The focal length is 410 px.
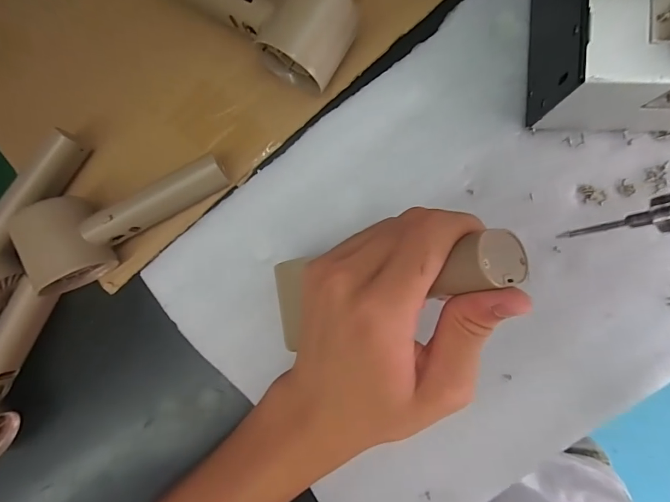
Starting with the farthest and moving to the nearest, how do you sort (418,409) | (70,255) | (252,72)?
(252,72)
(70,255)
(418,409)

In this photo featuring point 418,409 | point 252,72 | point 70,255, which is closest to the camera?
point 418,409

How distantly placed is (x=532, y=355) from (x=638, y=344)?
0.07m

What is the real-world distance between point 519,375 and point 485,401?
2.9 cm

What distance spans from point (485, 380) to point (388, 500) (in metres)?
0.11

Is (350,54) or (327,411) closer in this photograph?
(327,411)

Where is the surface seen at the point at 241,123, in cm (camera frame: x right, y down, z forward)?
(-7.4, -10.0, 30.7)

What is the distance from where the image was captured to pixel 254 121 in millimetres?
308

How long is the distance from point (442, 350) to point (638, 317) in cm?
18.5

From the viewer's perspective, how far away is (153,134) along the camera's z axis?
30.8 cm

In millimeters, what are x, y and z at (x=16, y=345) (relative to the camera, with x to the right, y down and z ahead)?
(-244, 72, 295)

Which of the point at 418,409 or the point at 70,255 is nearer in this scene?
the point at 418,409

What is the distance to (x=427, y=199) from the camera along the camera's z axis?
29.4 centimetres

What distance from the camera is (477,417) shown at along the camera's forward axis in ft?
0.95

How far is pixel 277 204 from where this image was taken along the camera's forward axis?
0.992ft

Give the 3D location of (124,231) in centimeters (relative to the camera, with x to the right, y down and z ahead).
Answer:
(-15.3, -1.5, 28.1)

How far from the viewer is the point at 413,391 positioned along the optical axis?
0.17m

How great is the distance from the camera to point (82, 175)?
31.1 centimetres

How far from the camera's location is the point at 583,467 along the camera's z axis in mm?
405

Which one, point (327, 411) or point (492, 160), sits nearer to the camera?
point (327, 411)

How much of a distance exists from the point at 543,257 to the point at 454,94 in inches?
5.11

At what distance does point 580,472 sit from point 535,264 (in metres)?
0.24

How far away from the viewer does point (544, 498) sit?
372 mm
